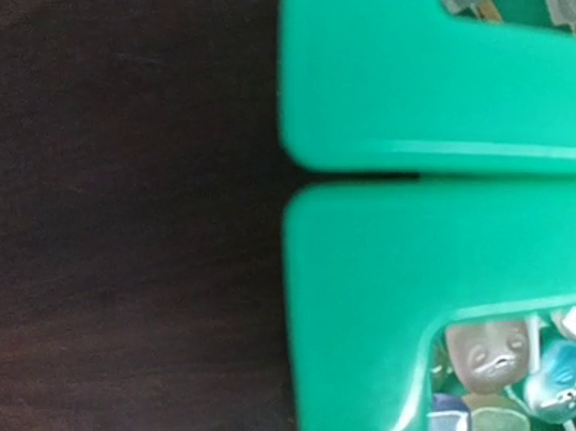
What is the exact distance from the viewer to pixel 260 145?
0.455 ft

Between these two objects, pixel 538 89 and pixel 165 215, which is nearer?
pixel 538 89

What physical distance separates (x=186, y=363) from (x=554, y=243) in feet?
0.418

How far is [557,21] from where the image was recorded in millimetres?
101

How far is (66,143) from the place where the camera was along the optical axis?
0.141m

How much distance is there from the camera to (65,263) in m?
0.146

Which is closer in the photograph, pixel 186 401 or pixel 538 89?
pixel 538 89

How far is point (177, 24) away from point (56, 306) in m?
0.095

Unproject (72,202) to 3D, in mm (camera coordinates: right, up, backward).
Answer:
(-67, 4, -143)

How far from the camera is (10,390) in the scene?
154mm

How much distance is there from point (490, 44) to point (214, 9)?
0.110m

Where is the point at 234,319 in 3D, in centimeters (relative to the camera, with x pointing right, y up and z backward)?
(-1.6, -3.1, -14.6)

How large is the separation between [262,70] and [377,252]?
10.2 cm

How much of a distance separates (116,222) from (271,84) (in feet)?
0.201

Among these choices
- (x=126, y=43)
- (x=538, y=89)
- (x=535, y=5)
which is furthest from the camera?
(x=126, y=43)

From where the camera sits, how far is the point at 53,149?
0.464ft

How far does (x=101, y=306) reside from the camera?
0.147 meters

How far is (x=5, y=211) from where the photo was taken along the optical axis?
0.475ft

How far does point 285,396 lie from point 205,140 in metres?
0.082

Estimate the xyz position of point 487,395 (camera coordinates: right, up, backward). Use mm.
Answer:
(48, -44, -108)

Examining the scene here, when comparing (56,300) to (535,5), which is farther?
(56,300)

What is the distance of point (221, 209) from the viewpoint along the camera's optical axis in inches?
5.58

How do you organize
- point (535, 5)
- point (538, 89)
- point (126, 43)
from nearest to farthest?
point (538, 89)
point (535, 5)
point (126, 43)
